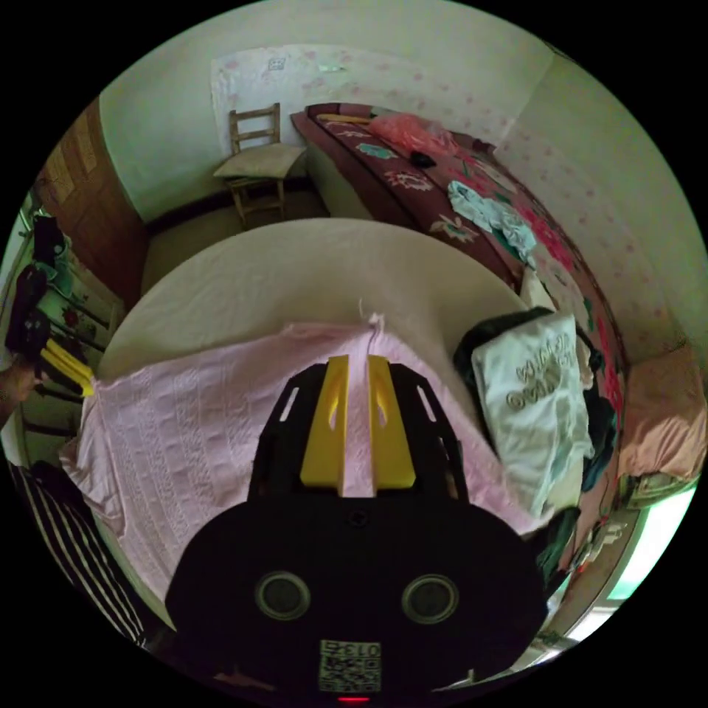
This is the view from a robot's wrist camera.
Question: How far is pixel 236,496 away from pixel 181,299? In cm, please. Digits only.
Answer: 25.1

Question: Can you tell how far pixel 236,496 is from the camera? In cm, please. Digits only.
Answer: 15.7

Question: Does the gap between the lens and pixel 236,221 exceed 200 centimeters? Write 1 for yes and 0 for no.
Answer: 0

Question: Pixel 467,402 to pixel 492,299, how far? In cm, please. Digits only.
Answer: 19.1

